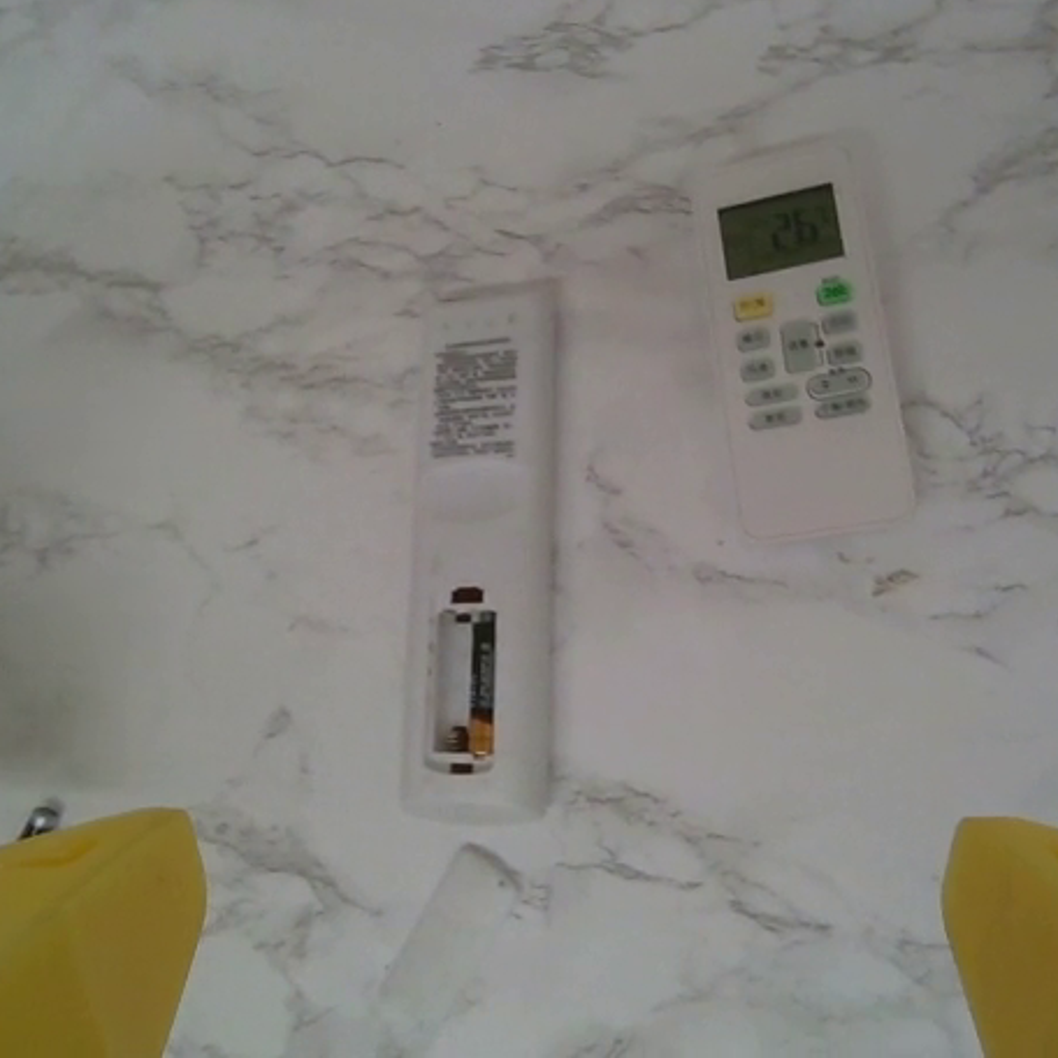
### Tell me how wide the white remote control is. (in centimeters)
4.9

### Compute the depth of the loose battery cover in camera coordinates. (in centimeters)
30.6

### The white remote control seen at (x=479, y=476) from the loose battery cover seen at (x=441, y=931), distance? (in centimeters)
15.4

